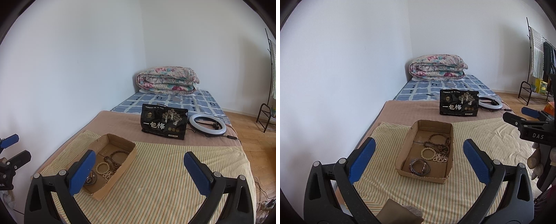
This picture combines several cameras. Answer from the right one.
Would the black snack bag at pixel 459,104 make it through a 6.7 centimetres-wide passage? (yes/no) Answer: No
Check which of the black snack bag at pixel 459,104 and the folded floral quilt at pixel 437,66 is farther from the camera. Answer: folded floral quilt
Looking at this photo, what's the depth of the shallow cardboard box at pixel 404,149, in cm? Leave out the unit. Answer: 37.1
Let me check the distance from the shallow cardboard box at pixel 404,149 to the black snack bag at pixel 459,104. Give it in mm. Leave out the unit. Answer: 394
